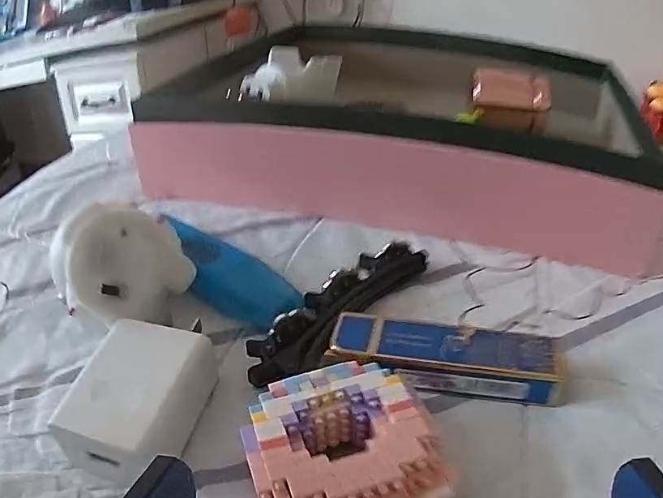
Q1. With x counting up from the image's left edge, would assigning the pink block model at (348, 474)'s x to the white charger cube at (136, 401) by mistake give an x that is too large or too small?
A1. too large

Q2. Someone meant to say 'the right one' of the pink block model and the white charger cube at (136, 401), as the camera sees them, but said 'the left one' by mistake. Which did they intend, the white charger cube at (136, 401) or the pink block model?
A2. the pink block model

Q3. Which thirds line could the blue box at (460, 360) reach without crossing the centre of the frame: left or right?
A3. right

